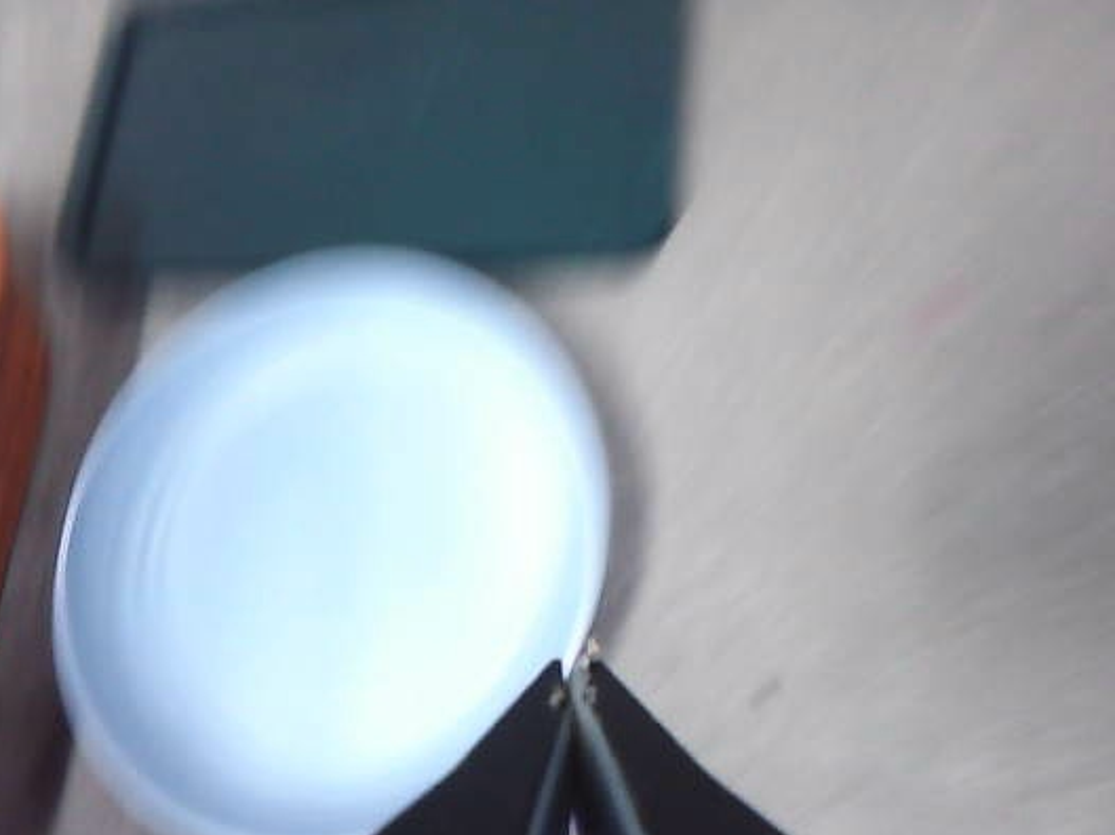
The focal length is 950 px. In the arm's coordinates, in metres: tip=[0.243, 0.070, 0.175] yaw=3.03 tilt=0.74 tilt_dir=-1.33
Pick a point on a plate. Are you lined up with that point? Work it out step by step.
Plate: pixel (329, 528)
Spot straight below the gripper: (741, 774)
Gap right in the picture ≈ -0.142 m
Gap up in the picture ≈ 0.084 m
Picture right, in the arm's axes = (cos(yaw), sin(yaw)) = (cos(3.03), sin(3.03)) = (-0.994, 0.111)
Picture up, in the arm's axes = (-sin(yaw), cos(yaw)) = (-0.111, -0.994)
Move = gap right × picture right + gap up × picture up = -0.142 × (-0.994, 0.111) + 0.084 × (-0.111, -0.994) = (0.132, -0.099) m
New position = tip + move = (0.243, 0.070) + (0.132, -0.099) = (0.375, -0.029) m
Distance to move = √(0.132² + (-0.099)²) = 0.165 m
Lined up (within 0.02 m)? 0.165 ≥ 0.02, so no
